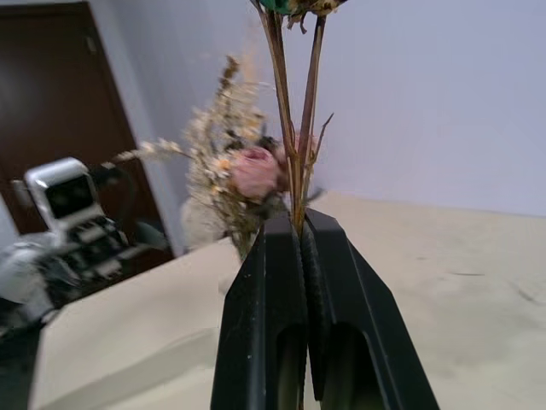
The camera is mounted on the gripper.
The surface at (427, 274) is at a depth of 49.7 centimeters.
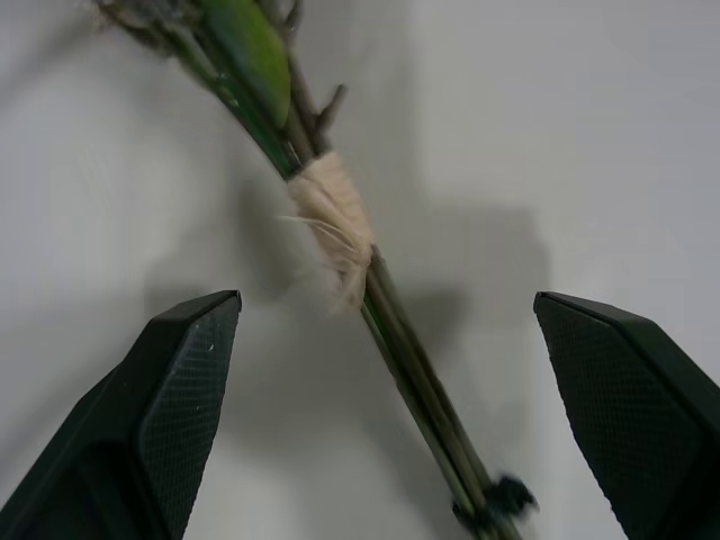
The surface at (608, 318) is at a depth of 7.7 centimeters.
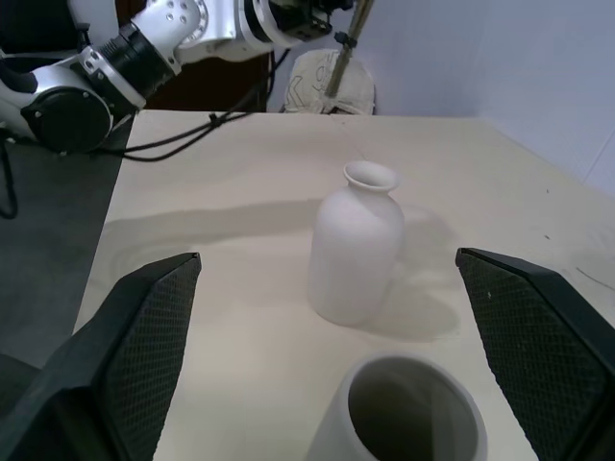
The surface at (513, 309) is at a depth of 7.8 centimeters.
